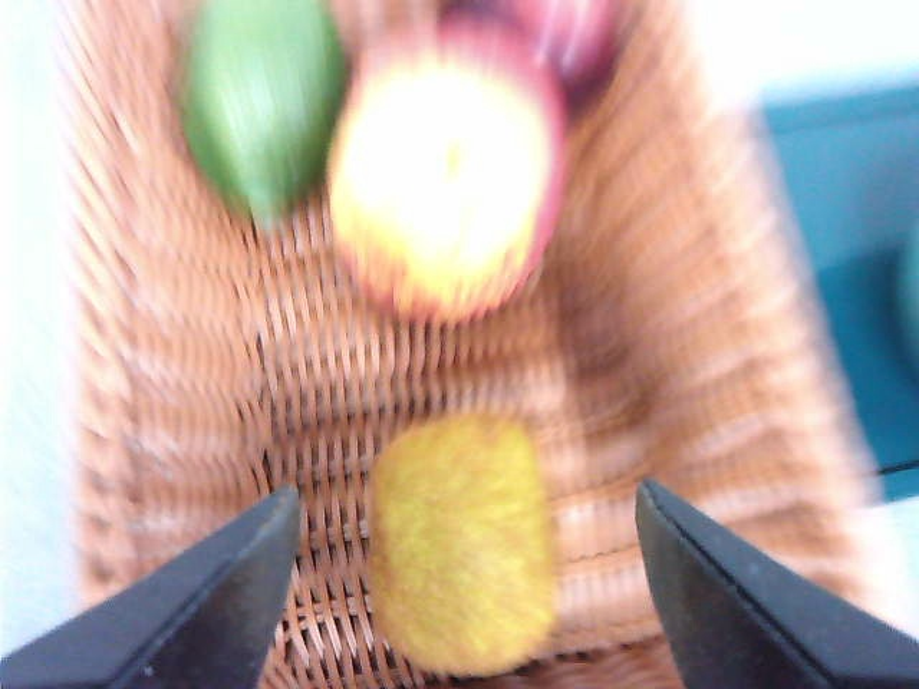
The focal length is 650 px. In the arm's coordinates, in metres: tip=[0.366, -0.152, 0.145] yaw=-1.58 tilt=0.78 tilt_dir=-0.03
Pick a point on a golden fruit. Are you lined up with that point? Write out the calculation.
Golden fruit: pixel (463, 544)
Where the gripper would land if lowered straight down: (471, 541)
Offset right in the picture ~ -0.003 m
Offset up in the picture ~ -0.001 m
Picture right, in the arm's axes = (cos(yaw), sin(yaw)) = (cos(-1.58), sin(-1.58)) = (-0.009, -1.000)
Picture up, in the arm's axes = (-sin(yaw), cos(yaw)) = (1.000, -0.009)
Move = offset right * picture right + offset up * picture up = -0.003 * (-0.009, -1.000) + (-0.001) * (1.000, -0.009) = (-0.001, 0.003) m
Goal = tip + move = (0.366, -0.152) + (-0.001, 0.003) = (0.365, -0.149) m
Length of the move = sqrt((-0.001)**2 + 0.003**2) = 0.003 m
Lined up (within 0.02 m)? 0.003 < 0.02, so yes
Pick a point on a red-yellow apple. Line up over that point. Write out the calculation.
Red-yellow apple: pixel (447, 187)
Where the gripper would land if lowered straight down: (471, 541)
Offset right in the picture ~ -0.007 m
Offset up in the picture ~ 0.094 m
Picture right, in the arm's axes = (cos(yaw), sin(yaw)) = (cos(-1.58), sin(-1.58)) = (-0.009, -1.000)
Picture up, in the arm's axes = (-sin(yaw), cos(yaw)) = (1.000, -0.009)
Move = offset right * picture right + offset up * picture up = -0.007 * (-0.009, -1.000) + 0.094 * (1.000, -0.009) = (0.094, 0.006) m
Goal = tip + move = (0.366, -0.152) + (0.094, 0.006) = (0.460, -0.146) m
Length of the move = sqrt(0.094**2 + 0.006**2) = 0.094 m
Already lined up (within 0.02 m)? 0.094 >= 0.02, so no
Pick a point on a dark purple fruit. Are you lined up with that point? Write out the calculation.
Dark purple fruit: pixel (575, 36)
Where the gripper would land if lowered straight down: (471, 541)
Offset right in the picture ~ 0.034 m
Offset up in the picture ~ 0.155 m
Picture right, in the arm's axes = (cos(yaw), sin(yaw)) = (cos(-1.58), sin(-1.58)) = (-0.009, -1.000)
Picture up, in the arm's axes = (-sin(yaw), cos(yaw)) = (1.000, -0.009)
Move = offset right * picture right + offset up * picture up = 0.034 * (-0.009, -1.000) + 0.155 * (1.000, -0.009) = (0.155, -0.035) m
Goal = tip + move = (0.366, -0.152) + (0.155, -0.035) = (0.521, -0.187) m
Length of the move = sqrt(0.155**2 + (-0.035)**2) = 0.159 m
Lined up (within 0.02 m)? 0.159 >= 0.02, so no
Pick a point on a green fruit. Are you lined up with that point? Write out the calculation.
Green fruit: pixel (262, 102)
Where the gripper would land if lowered straight down: (471, 541)
Offset right in the picture ~ -0.066 m
Offset up in the picture ~ 0.132 m
Picture right, in the arm's axes = (cos(yaw), sin(yaw)) = (cos(-1.58), sin(-1.58)) = (-0.009, -1.000)
Picture up, in the arm's axes = (-sin(yaw), cos(yaw)) = (1.000, -0.009)
Move = offset right * picture right + offset up * picture up = -0.066 * (-0.009, -1.000) + 0.132 * (1.000, -0.009) = (0.133, 0.065) m
Goal = tip + move = (0.366, -0.152) + (0.133, 0.065) = (0.499, -0.087) m
Length of the move = sqrt(0.133**2 + 0.065**2) = 0.148 m
Lined up (within 0.02 m)? 0.148 >= 0.02, so no
